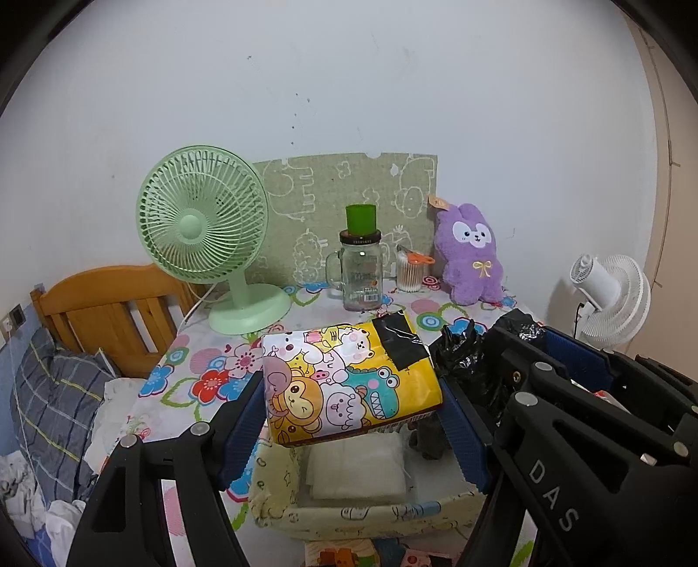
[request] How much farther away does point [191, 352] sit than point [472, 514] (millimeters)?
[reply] 262 mm
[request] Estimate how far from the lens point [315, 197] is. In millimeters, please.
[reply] 529 mm
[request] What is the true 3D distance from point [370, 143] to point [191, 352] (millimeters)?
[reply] 527 mm
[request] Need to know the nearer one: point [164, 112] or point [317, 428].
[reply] point [317, 428]
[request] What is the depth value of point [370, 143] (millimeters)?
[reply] 479 mm
